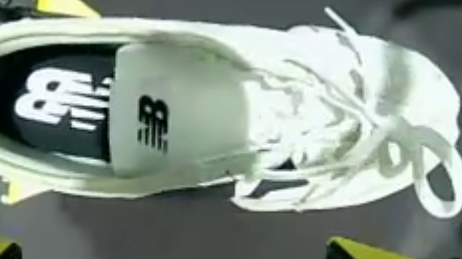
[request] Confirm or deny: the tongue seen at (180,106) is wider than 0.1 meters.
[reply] no
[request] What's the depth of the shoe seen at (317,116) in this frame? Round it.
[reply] Close to 0.19 meters.
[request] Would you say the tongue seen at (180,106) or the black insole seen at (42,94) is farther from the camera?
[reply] That's the black insole.
